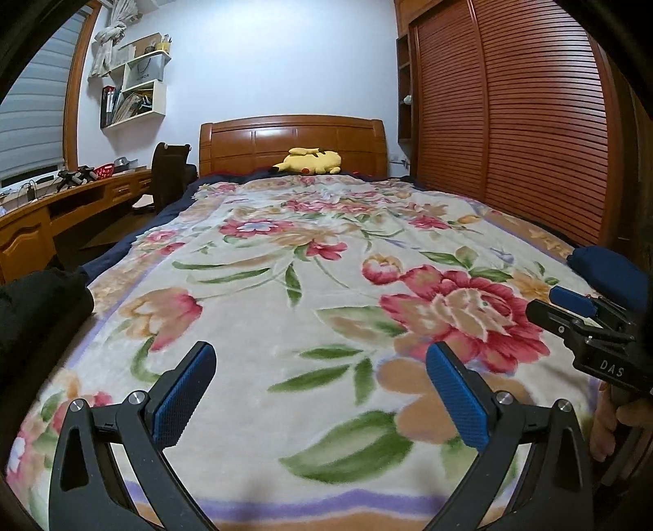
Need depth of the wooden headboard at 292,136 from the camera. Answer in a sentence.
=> The depth is 151 cm.
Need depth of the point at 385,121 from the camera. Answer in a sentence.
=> The depth is 163 cm.
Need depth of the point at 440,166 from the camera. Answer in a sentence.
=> The depth is 121 cm.
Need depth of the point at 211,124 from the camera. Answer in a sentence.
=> The depth is 138 cm.
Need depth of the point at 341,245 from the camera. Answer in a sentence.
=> The depth is 49 cm.
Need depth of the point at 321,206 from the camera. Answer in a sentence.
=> The depth is 82 cm.
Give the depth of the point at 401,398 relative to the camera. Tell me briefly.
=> 17 cm.
